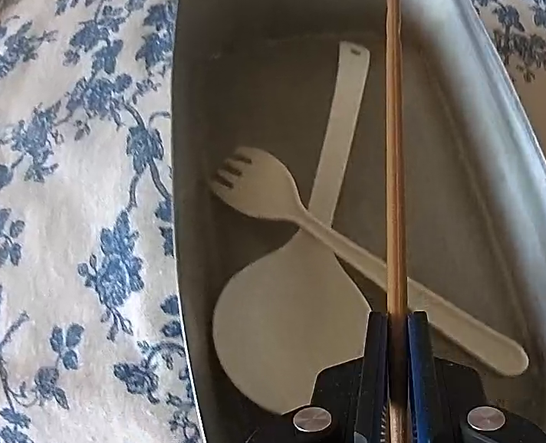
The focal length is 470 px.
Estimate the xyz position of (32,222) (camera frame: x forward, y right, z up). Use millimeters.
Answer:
(201, -114, -1)

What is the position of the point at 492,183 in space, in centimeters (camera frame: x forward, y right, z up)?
(18.0, 9.0, 1.6)

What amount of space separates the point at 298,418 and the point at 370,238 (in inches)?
4.47

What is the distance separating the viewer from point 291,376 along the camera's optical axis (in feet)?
0.479

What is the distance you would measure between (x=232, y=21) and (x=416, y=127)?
0.101 m

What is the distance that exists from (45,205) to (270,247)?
11.1 cm

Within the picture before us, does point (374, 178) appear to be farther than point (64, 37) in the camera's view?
No

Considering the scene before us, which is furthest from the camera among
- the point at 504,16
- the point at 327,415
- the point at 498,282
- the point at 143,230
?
the point at 504,16

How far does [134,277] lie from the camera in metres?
0.187

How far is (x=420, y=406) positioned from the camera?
0.079 metres

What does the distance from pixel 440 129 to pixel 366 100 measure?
3.7 cm

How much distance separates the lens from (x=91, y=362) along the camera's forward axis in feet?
0.569

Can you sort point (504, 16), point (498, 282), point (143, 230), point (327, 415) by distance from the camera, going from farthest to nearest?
point (504, 16)
point (143, 230)
point (498, 282)
point (327, 415)

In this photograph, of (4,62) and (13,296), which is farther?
(4,62)

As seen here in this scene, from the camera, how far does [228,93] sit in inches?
8.59

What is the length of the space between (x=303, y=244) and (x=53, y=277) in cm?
11.1

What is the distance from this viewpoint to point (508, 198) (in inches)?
6.59

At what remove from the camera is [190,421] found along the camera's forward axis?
6.39 inches

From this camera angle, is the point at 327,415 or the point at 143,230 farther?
the point at 143,230

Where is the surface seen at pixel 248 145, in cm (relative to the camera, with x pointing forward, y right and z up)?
(20.6, -1.2, 3.3)

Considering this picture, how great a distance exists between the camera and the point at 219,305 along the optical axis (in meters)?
0.155

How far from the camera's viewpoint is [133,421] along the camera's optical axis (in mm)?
164

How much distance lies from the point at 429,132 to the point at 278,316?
11.2 cm
